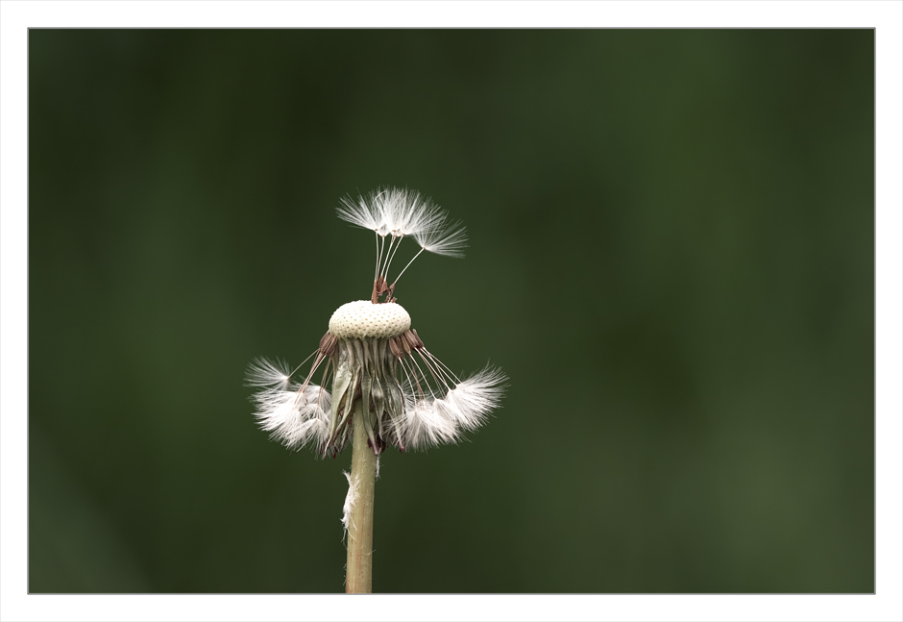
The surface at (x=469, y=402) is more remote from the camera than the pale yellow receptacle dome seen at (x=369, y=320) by 2.0 centimeters.
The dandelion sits 13.5 centimeters from the camera.
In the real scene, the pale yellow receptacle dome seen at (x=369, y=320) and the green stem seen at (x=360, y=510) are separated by 2.6 centimeters, point to point.
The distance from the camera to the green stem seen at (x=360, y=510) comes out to 12.8 centimeters.
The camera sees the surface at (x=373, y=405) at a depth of 13.4 centimeters.
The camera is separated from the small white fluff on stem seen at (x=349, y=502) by 13.3 centimeters.
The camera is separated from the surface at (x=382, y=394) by 13.4 centimeters.
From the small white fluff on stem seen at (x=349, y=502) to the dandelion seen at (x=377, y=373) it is 1.8 centimeters.
